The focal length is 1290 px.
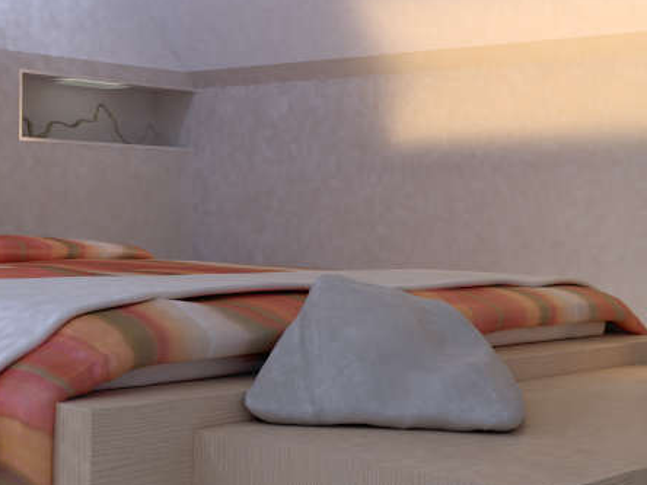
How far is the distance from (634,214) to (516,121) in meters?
0.61

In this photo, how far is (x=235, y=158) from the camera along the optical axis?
6.04m

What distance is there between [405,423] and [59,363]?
1.87 feet

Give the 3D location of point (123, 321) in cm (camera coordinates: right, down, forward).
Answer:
(-33, 13, 212)

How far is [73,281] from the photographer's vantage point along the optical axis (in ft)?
7.91

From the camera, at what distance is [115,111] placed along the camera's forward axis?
6.22 meters

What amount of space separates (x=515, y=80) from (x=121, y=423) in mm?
3398

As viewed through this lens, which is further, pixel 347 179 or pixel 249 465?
pixel 347 179

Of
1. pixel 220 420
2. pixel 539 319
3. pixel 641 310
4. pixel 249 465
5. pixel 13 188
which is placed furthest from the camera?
pixel 13 188

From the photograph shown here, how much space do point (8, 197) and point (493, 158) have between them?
2.01 metres

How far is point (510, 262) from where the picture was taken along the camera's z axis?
5.07 metres

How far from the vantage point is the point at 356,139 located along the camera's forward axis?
5567 millimetres

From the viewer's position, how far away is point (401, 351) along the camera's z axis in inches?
86.9

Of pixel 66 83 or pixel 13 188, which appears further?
pixel 66 83

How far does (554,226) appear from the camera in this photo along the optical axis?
494 cm

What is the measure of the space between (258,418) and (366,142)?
3439 mm

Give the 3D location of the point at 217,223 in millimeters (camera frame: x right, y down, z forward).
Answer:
(-501, -89, 6112)

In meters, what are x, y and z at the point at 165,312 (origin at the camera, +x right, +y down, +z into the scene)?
(-0.27, 0.12, 2.21)

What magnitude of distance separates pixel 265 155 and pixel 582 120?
5.24 feet

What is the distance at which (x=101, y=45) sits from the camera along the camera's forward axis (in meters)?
5.76

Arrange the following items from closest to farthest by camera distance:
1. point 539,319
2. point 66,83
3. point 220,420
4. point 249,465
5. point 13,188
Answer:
point 249,465
point 220,420
point 539,319
point 13,188
point 66,83

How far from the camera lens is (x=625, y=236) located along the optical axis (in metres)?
4.76

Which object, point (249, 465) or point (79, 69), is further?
point (79, 69)
